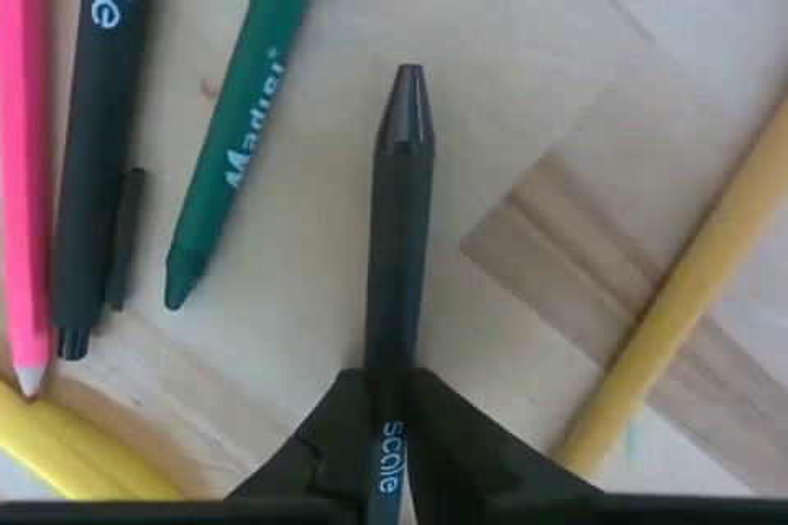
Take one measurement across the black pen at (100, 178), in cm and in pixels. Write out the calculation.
True size ≈ 1.3 cm
Endpoints: (63, 175), (141, 183)
Apparent size = √((141 − 63)² + (183 − 175)²) = 78 px
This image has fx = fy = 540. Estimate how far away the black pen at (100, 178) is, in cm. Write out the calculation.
Depth = focal length × true size ÷ apparent size = 540 × 1.3 ÷ 78 = 9.0 cm
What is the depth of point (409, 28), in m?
0.080
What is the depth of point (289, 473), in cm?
6.4
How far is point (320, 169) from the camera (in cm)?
9.0
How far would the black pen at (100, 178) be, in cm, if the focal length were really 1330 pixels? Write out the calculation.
Depth = focal length × true size ÷ apparent size = 1330 × 1.3 ÷ 78 = 22.2 cm
